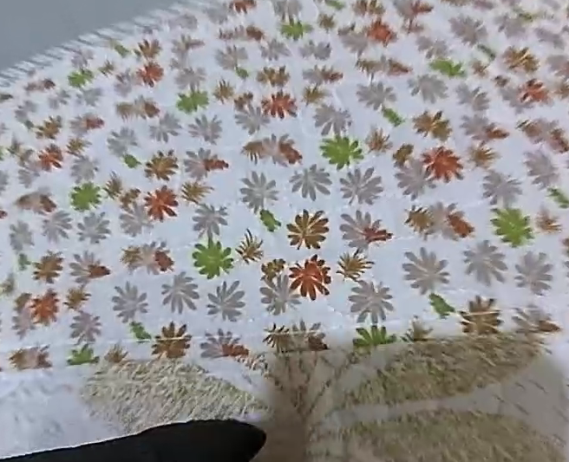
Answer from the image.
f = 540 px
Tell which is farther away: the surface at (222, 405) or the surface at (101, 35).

The surface at (101, 35).

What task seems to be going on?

Arranging or folding bedding

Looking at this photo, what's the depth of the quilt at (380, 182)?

180 mm.

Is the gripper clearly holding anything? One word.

No

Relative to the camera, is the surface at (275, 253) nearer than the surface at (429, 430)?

No.

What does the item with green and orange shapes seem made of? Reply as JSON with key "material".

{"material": "fabric"}

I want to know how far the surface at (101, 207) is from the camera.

200 mm.

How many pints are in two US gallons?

16 pints

